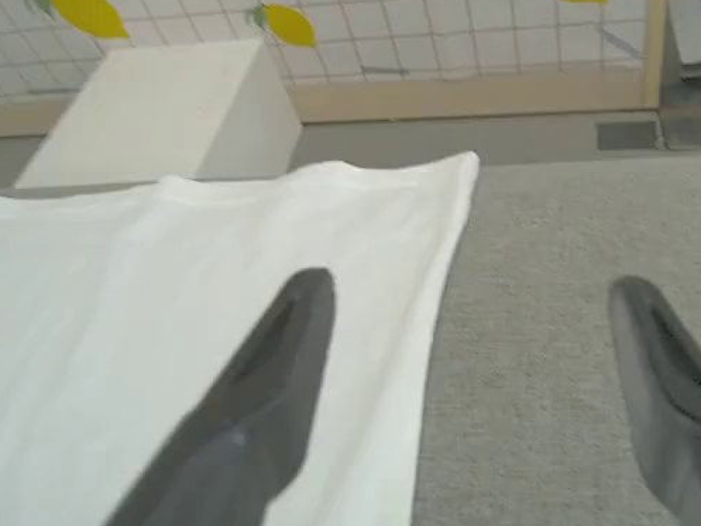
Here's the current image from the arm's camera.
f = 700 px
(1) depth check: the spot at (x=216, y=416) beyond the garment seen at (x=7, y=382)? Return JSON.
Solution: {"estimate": false}
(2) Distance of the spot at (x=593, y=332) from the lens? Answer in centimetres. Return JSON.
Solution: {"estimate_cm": 25}
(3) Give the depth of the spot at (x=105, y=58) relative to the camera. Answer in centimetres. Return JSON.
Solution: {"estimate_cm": 97}
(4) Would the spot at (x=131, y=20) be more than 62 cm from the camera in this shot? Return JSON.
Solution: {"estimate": true}
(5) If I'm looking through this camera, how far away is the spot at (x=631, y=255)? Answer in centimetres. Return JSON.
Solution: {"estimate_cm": 27}
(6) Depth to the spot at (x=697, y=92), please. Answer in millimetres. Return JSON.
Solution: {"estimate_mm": 810}
